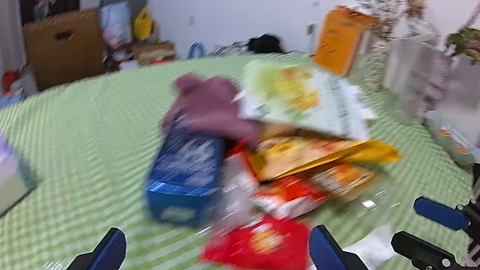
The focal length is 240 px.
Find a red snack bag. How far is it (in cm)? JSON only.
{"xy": [272, 245], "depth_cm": 19.2}
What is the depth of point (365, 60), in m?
0.635
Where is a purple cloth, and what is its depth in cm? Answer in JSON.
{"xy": [207, 105], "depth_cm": 25.3}
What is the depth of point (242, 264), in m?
0.195
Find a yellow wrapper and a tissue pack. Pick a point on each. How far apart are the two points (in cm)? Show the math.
Yellow wrapper: pixel (282, 156), depth ≈ 24.6 cm
Tissue pack: pixel (184, 187), depth ≈ 18.8 cm
Offset across the image ≈ 10.0 cm
Depth offset = 24.6 − 18.8 = 5.8 cm
Total distance = √(offset across the image² + depth offset²) = √(10.0² + 5.8²) = 11.6 cm
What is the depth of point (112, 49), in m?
2.219
